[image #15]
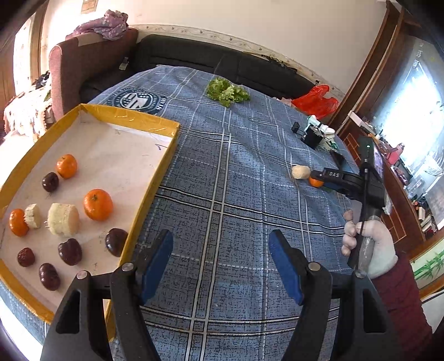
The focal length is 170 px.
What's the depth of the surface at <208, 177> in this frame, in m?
Approximately 0.266 meters.
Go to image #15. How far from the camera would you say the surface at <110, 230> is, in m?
Approximately 0.148 meters.
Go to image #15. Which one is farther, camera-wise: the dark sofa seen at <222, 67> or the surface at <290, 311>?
The dark sofa seen at <222, 67>.
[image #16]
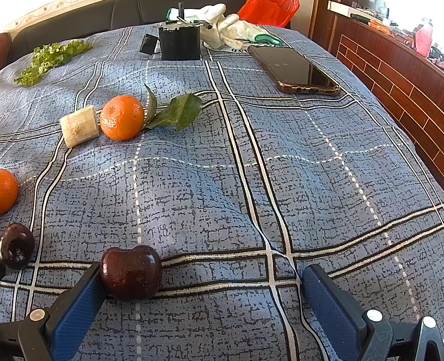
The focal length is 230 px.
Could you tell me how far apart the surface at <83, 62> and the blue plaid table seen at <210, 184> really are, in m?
Approximately 0.370 meters.
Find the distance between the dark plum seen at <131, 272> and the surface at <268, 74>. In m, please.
Approximately 0.255 meters.
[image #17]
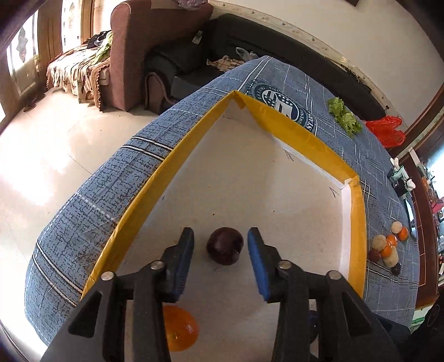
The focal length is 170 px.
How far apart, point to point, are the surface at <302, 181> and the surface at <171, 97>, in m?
Approximately 1.132 meters.
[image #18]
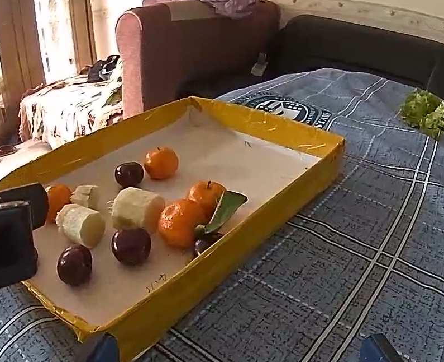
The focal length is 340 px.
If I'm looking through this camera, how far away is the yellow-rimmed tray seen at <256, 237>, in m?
Approximately 0.247 meters.
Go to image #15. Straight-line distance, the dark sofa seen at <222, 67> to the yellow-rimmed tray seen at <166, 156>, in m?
Approximately 1.378 meters.
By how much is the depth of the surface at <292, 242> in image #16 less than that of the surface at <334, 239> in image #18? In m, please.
0.157 meters.
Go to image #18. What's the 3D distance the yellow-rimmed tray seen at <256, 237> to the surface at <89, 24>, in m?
Approximately 3.516 meters.
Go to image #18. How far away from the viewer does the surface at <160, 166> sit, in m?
Approximately 0.344 meters.
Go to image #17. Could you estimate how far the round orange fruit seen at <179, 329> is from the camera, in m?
Approximately 0.077 meters.
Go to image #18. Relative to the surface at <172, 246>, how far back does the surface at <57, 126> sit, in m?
Approximately 1.807 meters.
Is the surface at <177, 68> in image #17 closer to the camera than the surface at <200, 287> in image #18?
No.
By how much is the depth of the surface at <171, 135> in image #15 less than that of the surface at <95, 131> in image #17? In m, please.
0.723 meters.
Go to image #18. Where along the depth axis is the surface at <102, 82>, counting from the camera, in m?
Approximately 2.358 meters.
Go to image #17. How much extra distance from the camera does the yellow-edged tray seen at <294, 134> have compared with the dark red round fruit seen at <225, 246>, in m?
Approximately 0.090 meters.
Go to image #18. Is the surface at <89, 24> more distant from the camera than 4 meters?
No.
